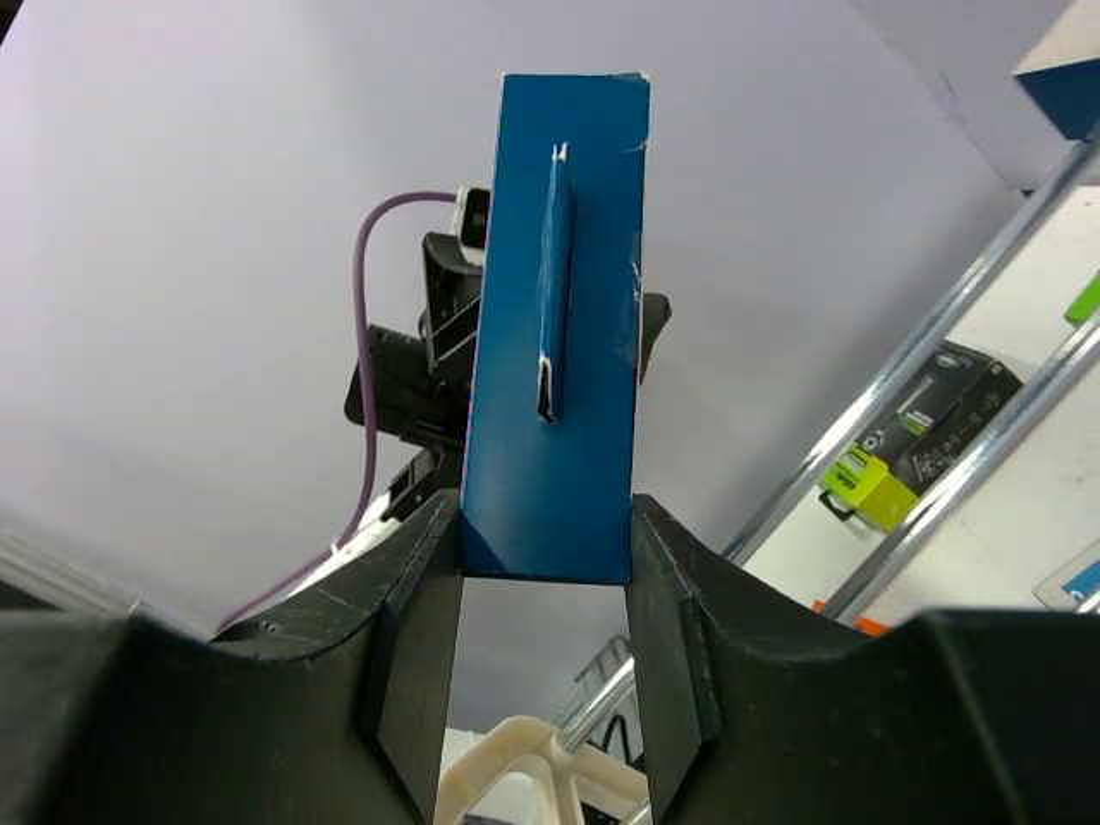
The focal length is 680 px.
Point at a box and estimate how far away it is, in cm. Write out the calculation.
Location: (877, 482)
Endpoints: (844, 519), (988, 355)
Apparent size = √((988 - 844)² + (519 - 355)²) = 218 px
Physical size ≈ 20.0 cm
Depth = focal length × physical size / apparent size = 680 × 20.0 / 218 = 62.4 cm
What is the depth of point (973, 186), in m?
0.788
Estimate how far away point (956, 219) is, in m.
0.798
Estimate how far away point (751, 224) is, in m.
0.766
